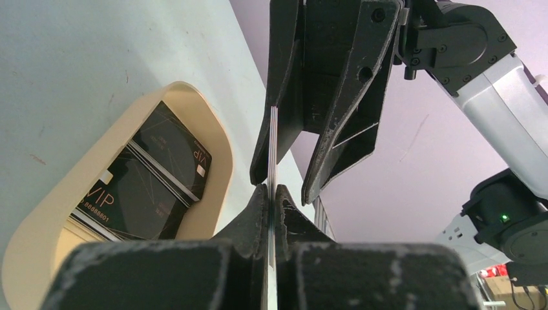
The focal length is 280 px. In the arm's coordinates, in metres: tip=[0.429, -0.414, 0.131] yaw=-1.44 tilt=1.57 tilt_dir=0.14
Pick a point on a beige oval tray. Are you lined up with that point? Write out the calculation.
Beige oval tray: at (37, 251)
Spot straight below the gripper: (130, 225)
Offset right in the image ~ -0.051 m
Offset up in the image ~ -0.039 m
Image right, in the arm's axes = (cos(yaw), sin(yaw)) = (cos(-1.44), sin(-1.44)) = (0.130, -0.991)
Image up, in the arm's axes = (-sin(yaw), cos(yaw)) = (0.991, 0.130)
Move = offset right * image right + offset up * image up = -0.051 * (0.130, -0.991) + (-0.039) * (0.991, 0.130) = (-0.045, 0.045) m
New position = tip + move = (0.429, -0.414) + (-0.045, 0.045) = (0.384, -0.369) m
Distance to move = sqrt((-0.045)**2 + 0.045**2) = 0.064 m
Lined up (within 0.02 m)? 0.064 >= 0.02, so no
